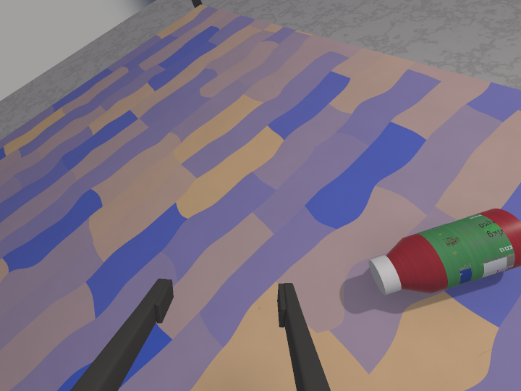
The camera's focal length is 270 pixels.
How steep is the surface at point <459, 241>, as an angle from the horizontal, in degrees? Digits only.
2

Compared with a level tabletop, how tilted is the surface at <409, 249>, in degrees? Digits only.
34

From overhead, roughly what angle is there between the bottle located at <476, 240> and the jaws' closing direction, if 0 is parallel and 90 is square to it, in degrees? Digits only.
15

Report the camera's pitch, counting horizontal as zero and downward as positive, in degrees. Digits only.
54

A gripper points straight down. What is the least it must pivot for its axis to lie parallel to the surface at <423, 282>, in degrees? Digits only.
32

